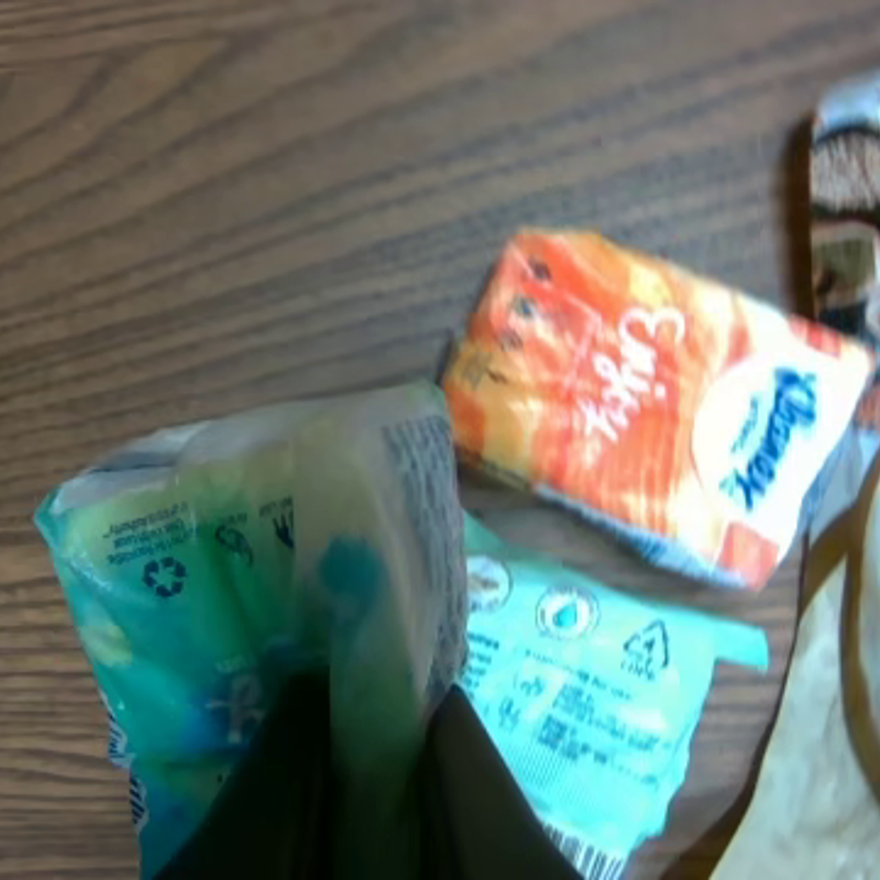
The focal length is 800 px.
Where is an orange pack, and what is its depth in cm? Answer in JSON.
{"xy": [651, 399], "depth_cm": 15.9}
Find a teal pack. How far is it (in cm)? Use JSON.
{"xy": [592, 658], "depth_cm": 14.9}
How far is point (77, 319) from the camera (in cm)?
20.1
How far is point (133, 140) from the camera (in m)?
0.202
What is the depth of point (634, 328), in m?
0.159
